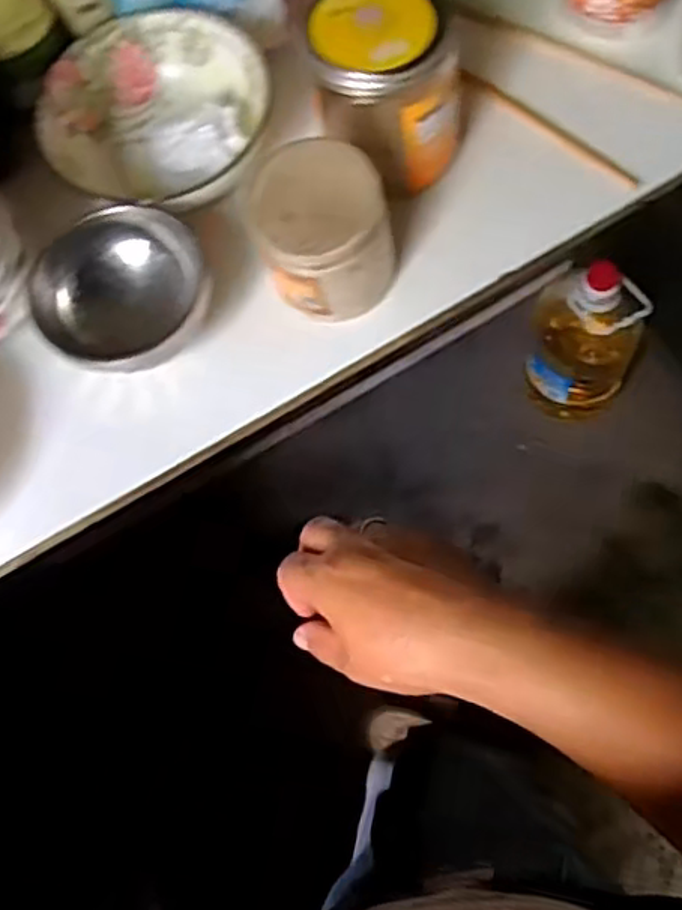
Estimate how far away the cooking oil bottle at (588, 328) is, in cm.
124.9
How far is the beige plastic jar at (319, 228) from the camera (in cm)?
55.6
